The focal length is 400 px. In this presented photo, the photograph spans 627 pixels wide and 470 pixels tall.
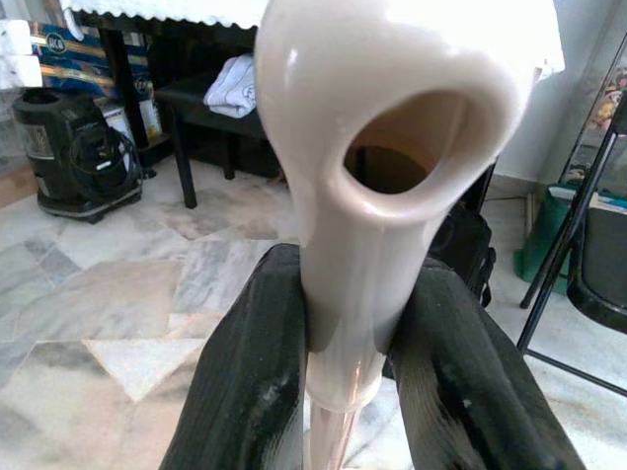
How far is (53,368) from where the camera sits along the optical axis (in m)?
0.952

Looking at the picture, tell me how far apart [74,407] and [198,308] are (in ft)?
1.157

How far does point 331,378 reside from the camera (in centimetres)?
9.6

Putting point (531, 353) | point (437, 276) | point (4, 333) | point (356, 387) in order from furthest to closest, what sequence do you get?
point (4, 333) > point (531, 353) > point (356, 387) > point (437, 276)

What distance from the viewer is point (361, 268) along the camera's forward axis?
0.063 meters

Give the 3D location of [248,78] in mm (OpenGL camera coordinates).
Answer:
(-184, 442, -1134)

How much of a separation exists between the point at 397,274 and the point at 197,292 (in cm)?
115.5

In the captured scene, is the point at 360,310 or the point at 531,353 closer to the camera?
the point at 360,310

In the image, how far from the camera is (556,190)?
1196 millimetres

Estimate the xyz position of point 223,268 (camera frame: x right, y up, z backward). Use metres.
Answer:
(-0.276, -0.102, -1.243)

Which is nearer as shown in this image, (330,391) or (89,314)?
(330,391)

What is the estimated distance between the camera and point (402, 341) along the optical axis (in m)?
0.080

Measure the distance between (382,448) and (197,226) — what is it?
0.922 m

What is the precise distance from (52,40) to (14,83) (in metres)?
0.180

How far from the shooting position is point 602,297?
2.097 ft

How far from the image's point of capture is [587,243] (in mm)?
764

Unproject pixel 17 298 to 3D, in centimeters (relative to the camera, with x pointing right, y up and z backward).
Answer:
(-81.9, -17.6, -111.9)

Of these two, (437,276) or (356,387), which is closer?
(437,276)

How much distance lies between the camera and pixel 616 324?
629mm

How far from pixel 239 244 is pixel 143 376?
0.519 metres

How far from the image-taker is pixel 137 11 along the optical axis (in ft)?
3.899

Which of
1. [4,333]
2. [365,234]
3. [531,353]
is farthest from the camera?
[4,333]

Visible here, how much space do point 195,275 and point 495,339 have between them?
3.974ft
